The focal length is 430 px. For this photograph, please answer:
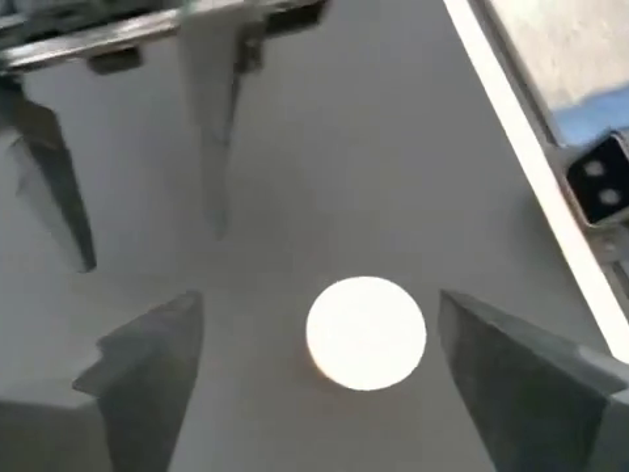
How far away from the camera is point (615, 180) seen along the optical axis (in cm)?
24.3

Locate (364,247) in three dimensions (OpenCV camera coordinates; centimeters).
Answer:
(3.0, 0.7, 25.9)

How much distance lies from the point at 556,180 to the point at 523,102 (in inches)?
2.41

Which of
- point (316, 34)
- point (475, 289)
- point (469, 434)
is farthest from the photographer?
point (316, 34)

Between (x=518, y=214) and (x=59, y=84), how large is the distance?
320mm

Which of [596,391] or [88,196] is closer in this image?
[596,391]

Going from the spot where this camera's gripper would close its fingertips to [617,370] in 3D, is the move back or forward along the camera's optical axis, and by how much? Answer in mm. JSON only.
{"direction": "back", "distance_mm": 41}

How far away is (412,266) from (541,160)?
0.391ft

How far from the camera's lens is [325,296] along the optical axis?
0.182 metres

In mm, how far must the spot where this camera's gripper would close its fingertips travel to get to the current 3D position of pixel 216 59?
93

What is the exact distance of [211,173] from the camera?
6.15 inches

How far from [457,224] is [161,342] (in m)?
0.226

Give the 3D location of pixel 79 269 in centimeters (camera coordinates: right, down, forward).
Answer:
(-9.0, 1.3, 15.5)

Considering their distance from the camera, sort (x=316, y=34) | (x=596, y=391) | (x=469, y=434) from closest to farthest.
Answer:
(x=596, y=391) → (x=469, y=434) → (x=316, y=34)

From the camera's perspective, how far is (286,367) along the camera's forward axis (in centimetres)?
23.0

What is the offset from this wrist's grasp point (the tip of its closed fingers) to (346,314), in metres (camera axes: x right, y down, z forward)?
(0.012, 0.012, 0.069)

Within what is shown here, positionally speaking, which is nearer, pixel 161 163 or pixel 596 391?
pixel 596 391

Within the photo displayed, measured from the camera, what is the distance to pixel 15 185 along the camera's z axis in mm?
255

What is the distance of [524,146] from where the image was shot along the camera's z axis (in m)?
0.294

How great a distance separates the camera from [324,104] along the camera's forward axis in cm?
29.4

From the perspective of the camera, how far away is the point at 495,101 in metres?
0.306

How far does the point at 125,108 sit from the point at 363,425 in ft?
0.821

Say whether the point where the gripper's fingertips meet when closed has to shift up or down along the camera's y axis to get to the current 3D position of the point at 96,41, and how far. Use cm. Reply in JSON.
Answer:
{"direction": "up", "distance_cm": 8.7}

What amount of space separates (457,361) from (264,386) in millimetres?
150

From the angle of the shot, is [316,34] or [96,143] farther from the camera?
[316,34]

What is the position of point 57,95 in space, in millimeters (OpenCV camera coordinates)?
(-180, -99, 282)

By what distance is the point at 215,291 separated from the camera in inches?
9.51
